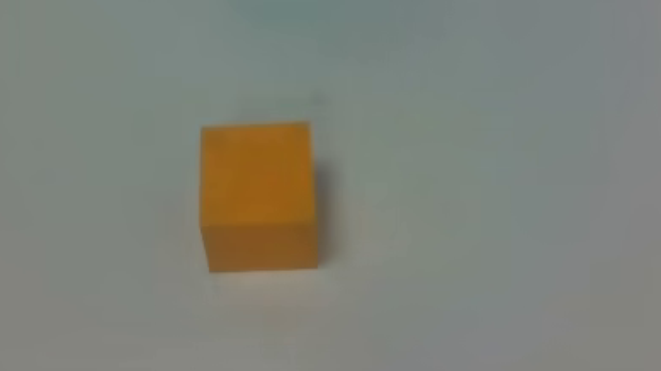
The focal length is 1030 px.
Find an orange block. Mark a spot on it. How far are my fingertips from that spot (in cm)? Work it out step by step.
Where the fingertips would meet: pixel (288, 308), depth ≈ 12.0 cm
Orange block: pixel (257, 189), depth ≈ 36.3 cm
Ahead = object depth − fingertip depth = 36.3 − 12.0 = 24.3 cm
Right of the fingertips ≈ -0.6 cm
Down from the fingertips ≈ 1.9 cm
Distance = √(ahead² + right² + down²) = √(24.3² + (-0.6)² + 1.9²) = 24.4 cm
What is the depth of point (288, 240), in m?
0.366
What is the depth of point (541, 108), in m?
0.427
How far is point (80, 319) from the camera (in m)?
0.369
